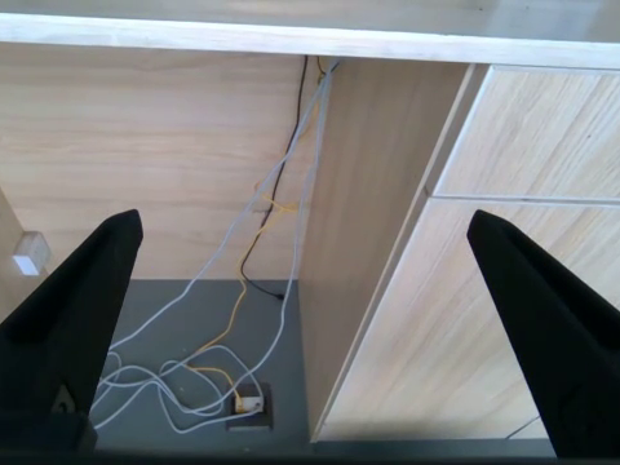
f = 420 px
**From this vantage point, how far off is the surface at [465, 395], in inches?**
~32.5 inches

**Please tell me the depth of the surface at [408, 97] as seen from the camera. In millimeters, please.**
~477 millimeters

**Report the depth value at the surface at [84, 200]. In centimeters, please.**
~106.6 centimeters

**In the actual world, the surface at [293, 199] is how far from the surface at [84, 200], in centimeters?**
~52.9 centimeters

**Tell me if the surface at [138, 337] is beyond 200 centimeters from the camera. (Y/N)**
N

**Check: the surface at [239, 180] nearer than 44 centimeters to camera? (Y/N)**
N

